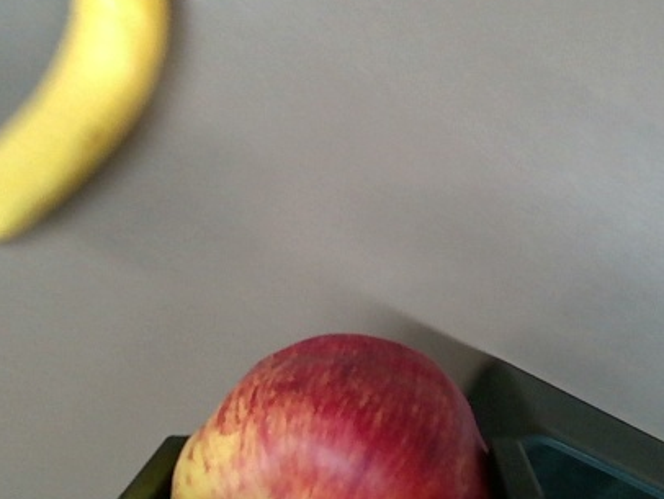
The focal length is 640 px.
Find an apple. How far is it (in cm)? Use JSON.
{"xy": [327, 473], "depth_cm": 11.8}
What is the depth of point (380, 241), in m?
0.35
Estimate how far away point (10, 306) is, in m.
0.35
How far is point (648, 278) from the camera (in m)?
0.36
